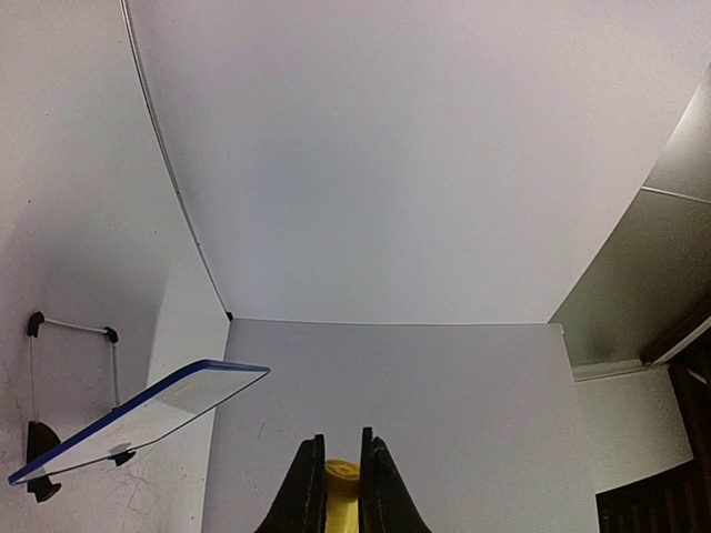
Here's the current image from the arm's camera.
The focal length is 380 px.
Q: Guess how far point column 552, row 470 is from the lens. Answer in cm.
A: roughly 77.4 centimetres
Q: What is the range offset of point column 664, row 352 behind point column 252, row 42? Answer in cm.
A: roughly 79.9 centimetres
Q: Quick check: how far is point column 552, row 470 from point column 81, row 88? Answer in cm.
A: roughly 119.1 centimetres
Q: Give me the depth of point column 81, row 88. Answer in cm.
A: roughly 31.1 centimetres
